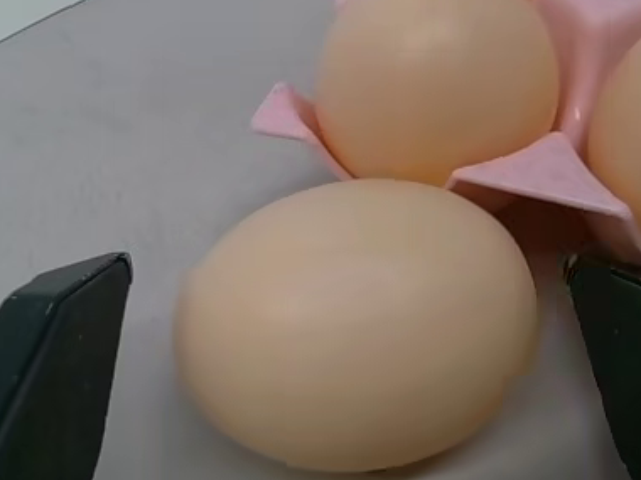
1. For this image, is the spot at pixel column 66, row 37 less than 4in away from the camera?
No.
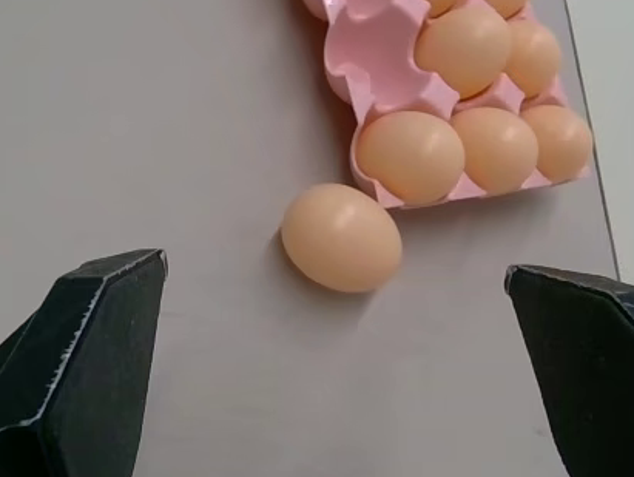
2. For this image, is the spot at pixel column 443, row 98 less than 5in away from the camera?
No.
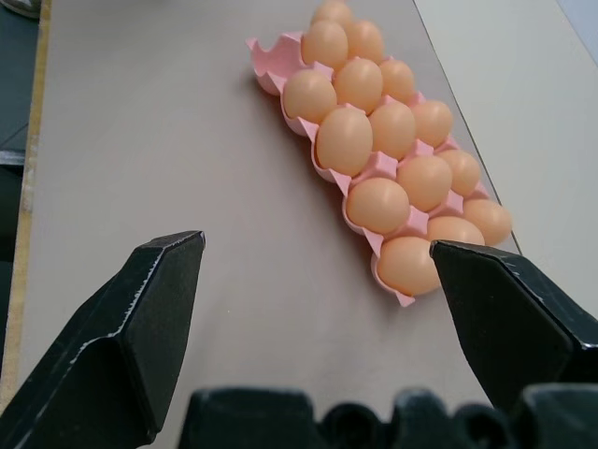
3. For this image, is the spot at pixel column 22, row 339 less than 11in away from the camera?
Yes.
